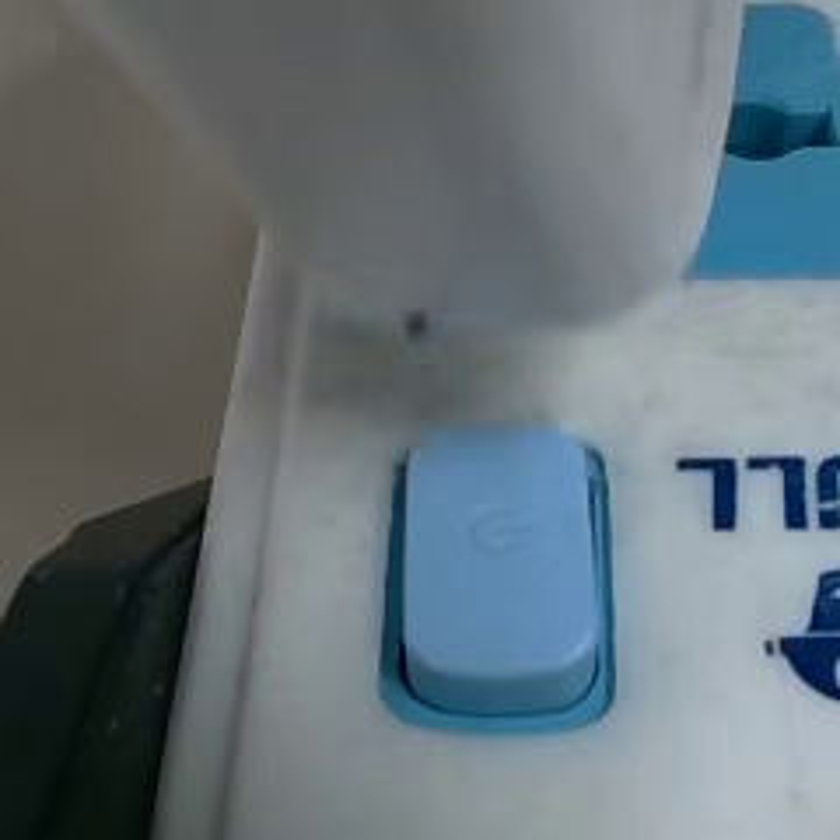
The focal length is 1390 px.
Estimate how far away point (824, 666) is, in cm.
7.7
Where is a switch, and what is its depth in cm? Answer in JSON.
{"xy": [498, 579], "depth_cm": 7.7}
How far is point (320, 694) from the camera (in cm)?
7.5
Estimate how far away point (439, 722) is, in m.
0.075
